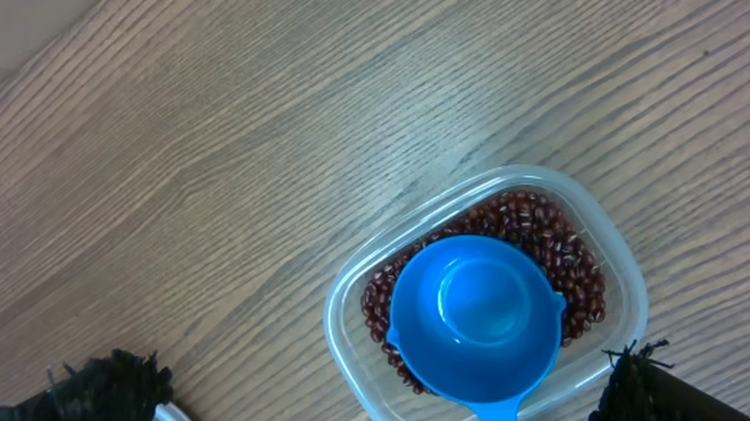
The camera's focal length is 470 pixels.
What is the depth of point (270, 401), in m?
0.343
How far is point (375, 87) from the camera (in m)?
0.323
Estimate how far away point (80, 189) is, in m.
0.371
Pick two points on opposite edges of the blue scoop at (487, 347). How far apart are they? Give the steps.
Actual span ≈ 8.0 cm
Endpoints: (436, 393), (552, 291)
Span in the image = √((552 − 436)² + (393 − 291)²) = 154 px
